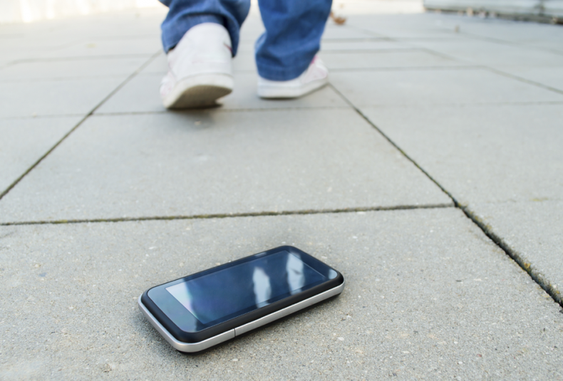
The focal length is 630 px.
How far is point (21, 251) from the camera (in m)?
0.507
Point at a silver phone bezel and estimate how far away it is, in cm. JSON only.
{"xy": [238, 329], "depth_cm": 41.6}
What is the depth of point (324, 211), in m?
0.570
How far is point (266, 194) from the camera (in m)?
0.602
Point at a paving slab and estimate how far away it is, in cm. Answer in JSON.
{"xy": [237, 100], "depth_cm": 92.9}
